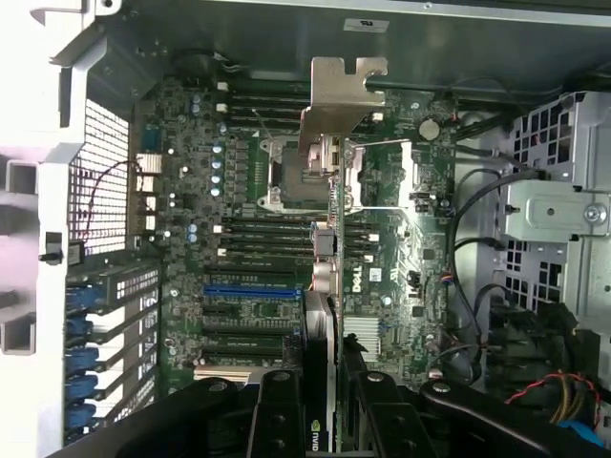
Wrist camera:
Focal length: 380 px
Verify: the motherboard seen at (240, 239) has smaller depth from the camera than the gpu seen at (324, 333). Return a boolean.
false
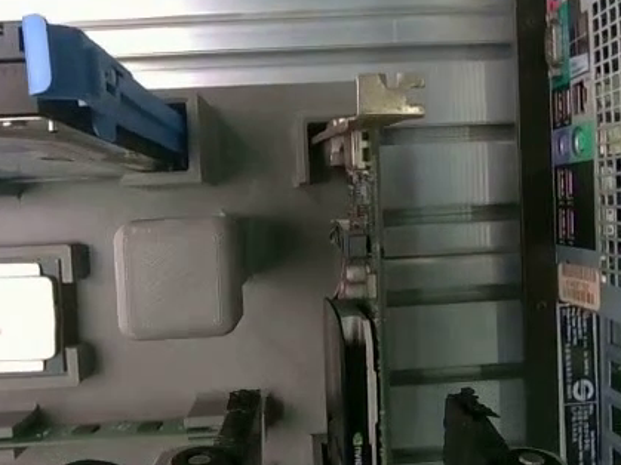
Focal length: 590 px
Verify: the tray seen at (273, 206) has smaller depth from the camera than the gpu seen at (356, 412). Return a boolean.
false
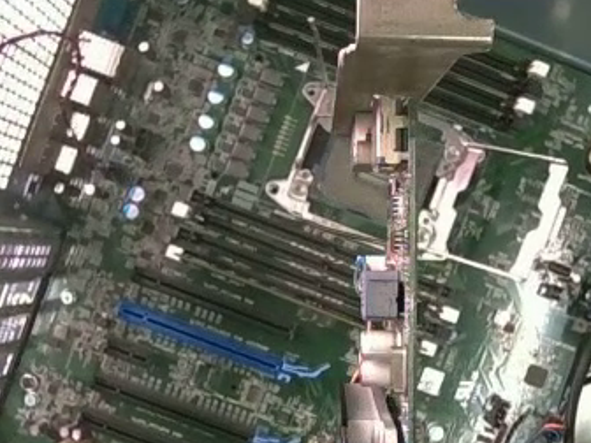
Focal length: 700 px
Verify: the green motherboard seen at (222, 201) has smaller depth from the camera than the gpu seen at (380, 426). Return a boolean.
false
